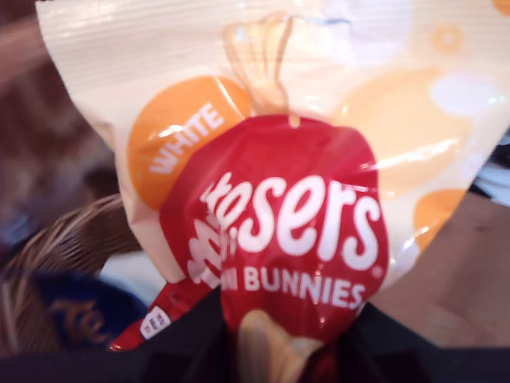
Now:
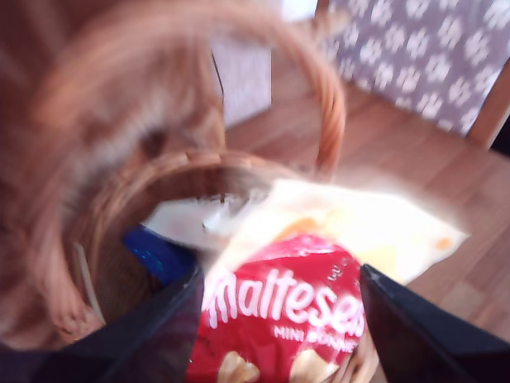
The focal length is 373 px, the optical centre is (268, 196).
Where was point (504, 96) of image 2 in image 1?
hidden
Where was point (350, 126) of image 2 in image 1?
hidden
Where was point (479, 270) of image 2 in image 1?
[447, 295]
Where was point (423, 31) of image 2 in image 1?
hidden
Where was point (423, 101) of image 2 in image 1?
hidden
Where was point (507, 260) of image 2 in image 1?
[473, 283]
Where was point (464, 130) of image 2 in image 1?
hidden
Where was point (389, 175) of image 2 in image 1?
hidden
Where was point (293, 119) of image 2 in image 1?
hidden
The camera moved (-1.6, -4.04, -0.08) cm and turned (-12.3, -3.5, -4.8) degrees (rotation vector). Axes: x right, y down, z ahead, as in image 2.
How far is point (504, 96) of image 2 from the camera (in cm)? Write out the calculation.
In image 1: hidden, so can't triangulate
Depth by eye ≈ 46.1 cm
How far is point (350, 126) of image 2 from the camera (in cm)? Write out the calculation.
In image 1: hidden, so can't triangulate
Depth by eye ≈ 52.9 cm
